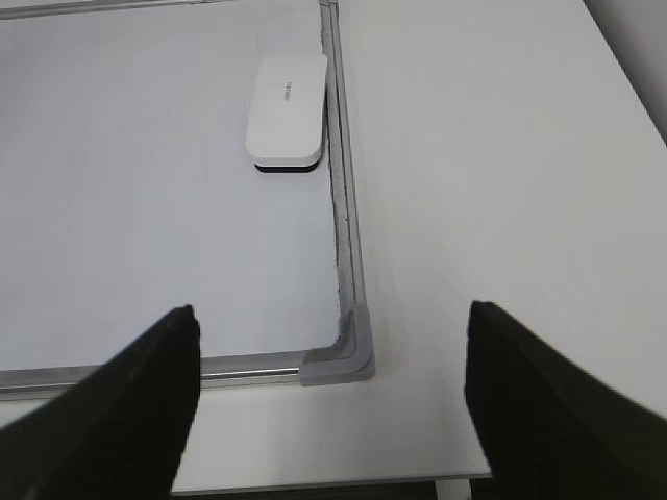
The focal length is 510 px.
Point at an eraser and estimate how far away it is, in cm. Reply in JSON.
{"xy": [289, 114], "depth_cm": 45.8}
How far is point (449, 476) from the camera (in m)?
0.295
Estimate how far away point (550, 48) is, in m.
0.513
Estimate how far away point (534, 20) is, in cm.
54.2
